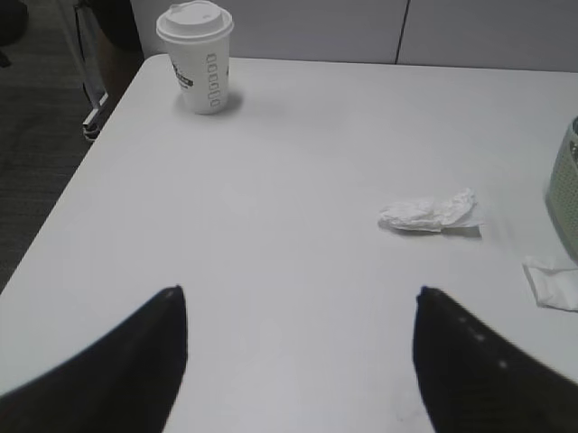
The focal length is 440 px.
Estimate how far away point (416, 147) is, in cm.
56.2
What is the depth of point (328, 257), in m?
0.436
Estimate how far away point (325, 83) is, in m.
0.660
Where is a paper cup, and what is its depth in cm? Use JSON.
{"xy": [193, 29], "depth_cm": 49.5}
